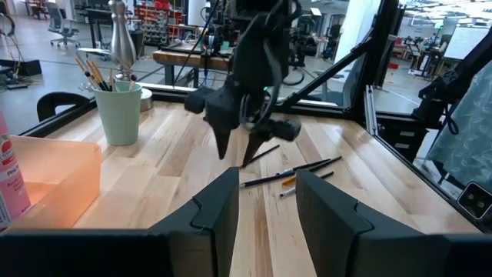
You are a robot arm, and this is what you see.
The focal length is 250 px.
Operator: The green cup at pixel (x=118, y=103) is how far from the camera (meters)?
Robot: 0.434 meters
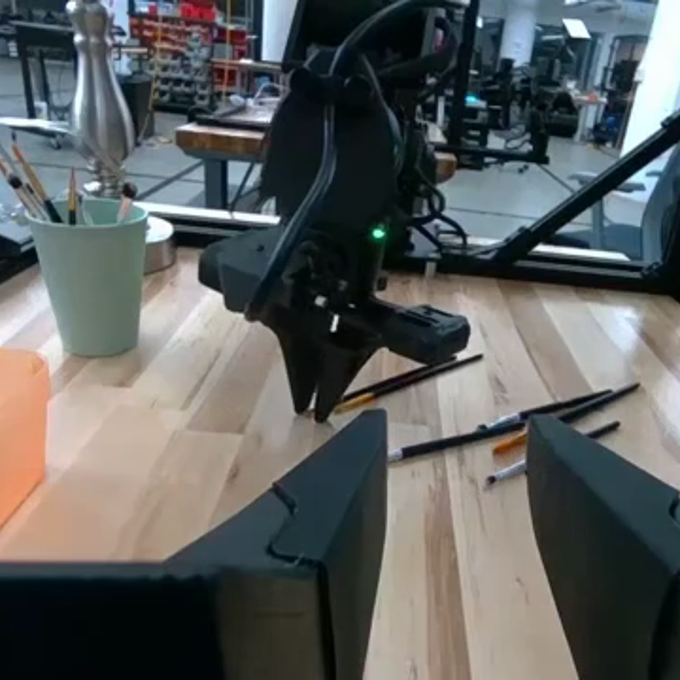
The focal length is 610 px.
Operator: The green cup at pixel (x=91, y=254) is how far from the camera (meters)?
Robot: 0.434 meters
